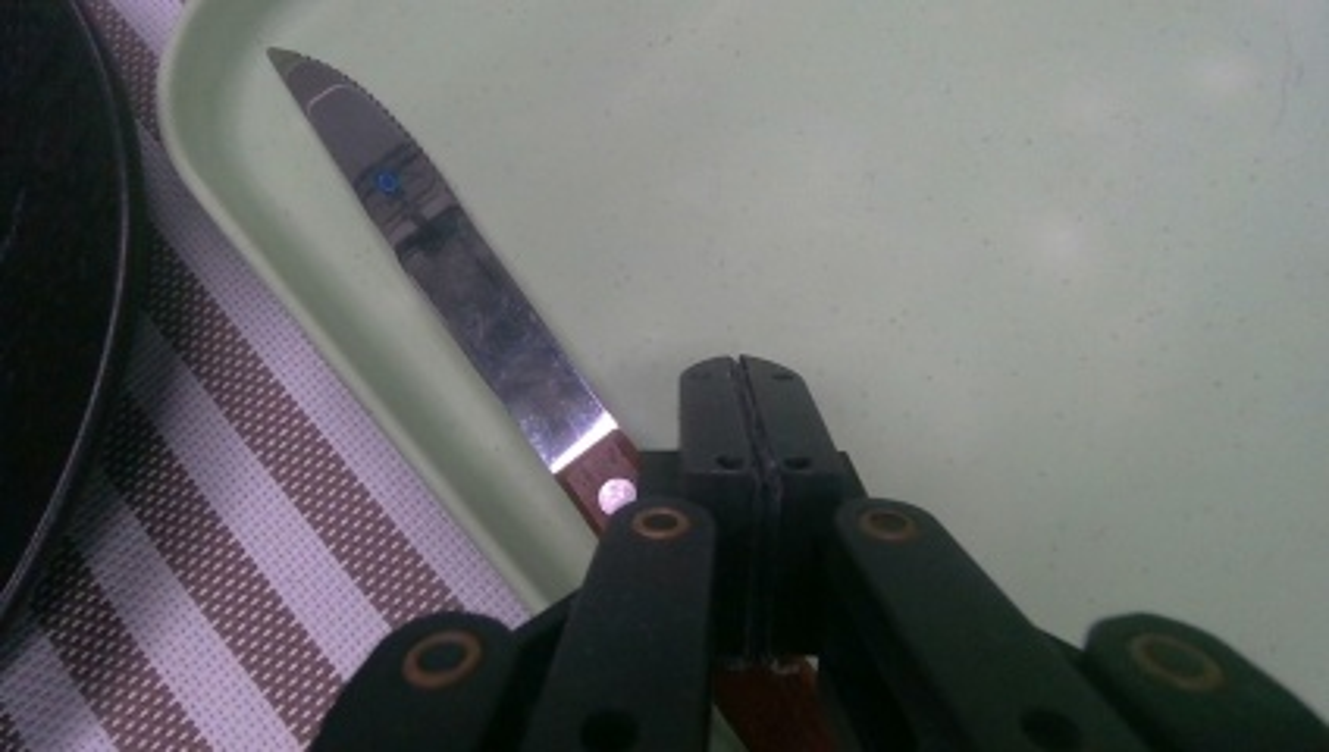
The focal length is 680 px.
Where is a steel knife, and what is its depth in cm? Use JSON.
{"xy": [456, 283], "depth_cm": 12.1}
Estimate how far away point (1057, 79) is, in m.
0.124
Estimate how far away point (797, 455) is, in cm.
7.8
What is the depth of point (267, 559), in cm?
11.6
